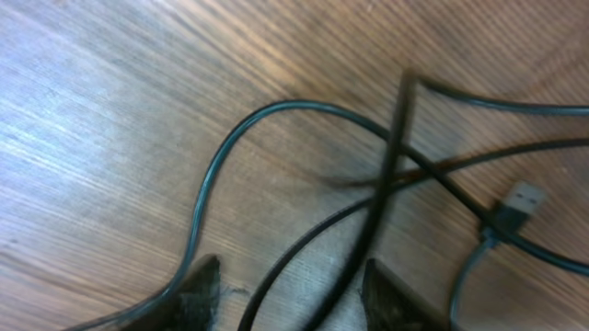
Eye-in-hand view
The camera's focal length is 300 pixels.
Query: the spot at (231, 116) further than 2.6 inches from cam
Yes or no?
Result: Yes
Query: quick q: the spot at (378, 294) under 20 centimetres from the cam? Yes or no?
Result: Yes
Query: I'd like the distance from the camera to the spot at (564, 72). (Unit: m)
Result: 0.113
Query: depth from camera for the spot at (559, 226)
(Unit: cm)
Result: 14.7
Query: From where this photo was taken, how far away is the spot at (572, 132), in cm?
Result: 12.5
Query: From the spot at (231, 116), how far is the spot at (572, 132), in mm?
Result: 142
